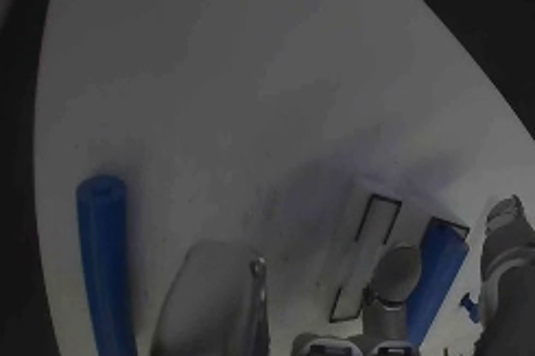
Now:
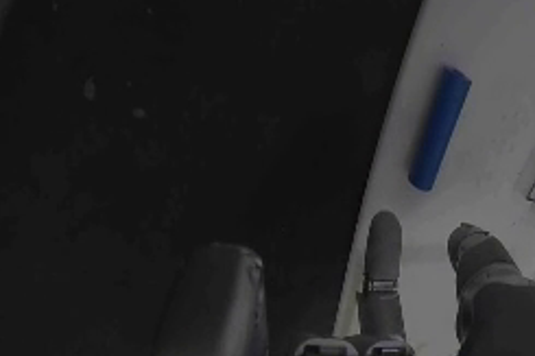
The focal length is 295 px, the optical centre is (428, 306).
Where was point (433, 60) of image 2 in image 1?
[77, 174]
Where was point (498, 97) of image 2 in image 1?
[221, 190]
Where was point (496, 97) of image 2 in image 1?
[217, 192]
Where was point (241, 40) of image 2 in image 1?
out of view
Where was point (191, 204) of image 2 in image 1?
out of view
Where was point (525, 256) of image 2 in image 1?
out of view
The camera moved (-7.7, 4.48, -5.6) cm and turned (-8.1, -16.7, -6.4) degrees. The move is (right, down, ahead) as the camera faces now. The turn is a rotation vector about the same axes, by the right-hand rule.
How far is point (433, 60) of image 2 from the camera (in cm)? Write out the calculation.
Match in image 1: (77, 174)
Lens distortion: too large to triangulate
Estimated depth ≈ 11.7 cm
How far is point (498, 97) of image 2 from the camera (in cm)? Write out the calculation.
Match in image 1: (221, 190)
Lens distortion: too large to triangulate
Estimated depth ≈ 14.5 cm
